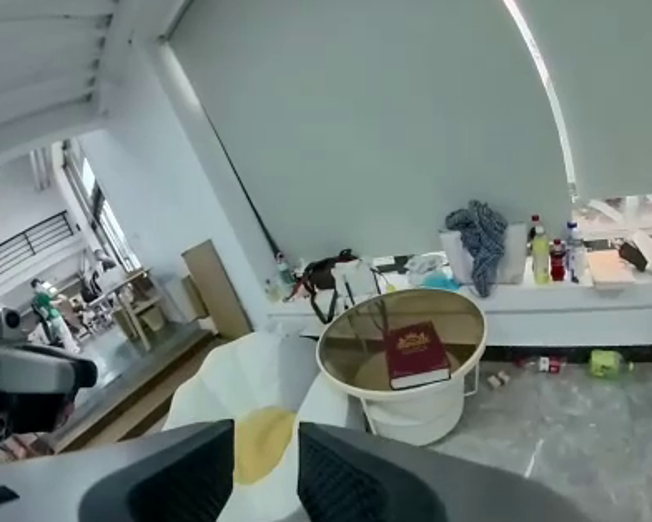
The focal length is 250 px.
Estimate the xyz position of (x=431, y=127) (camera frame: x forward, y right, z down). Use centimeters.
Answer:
(108.2, 48.0, -59.6)

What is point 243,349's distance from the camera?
1.17m

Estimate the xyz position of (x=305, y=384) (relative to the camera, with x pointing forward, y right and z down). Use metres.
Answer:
(1.014, -0.076, 0.539)

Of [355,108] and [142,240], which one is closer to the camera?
[355,108]

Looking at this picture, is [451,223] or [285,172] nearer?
[451,223]

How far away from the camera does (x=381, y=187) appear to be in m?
1.33

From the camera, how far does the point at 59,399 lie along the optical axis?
0.12 m

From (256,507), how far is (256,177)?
1861 millimetres

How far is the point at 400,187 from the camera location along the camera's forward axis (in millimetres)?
1282

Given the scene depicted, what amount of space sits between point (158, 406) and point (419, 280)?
7.210ft

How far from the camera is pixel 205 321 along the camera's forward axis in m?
2.54

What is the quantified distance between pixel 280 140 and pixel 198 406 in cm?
160.0

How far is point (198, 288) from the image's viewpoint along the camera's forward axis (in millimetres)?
2391

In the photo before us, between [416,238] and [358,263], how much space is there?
13.02 inches

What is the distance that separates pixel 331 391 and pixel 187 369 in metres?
1.93

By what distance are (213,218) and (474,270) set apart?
1.71m

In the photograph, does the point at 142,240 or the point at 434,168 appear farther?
the point at 142,240

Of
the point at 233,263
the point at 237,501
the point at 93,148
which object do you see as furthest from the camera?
the point at 93,148

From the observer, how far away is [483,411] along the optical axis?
87.6 cm

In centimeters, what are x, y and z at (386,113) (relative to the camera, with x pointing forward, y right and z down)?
(116.0, 30.4, -69.7)

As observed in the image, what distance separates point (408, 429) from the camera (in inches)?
30.24

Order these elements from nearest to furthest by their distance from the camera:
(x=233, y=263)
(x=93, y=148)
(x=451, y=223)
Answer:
(x=451, y=223) → (x=233, y=263) → (x=93, y=148)

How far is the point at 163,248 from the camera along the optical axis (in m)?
2.46
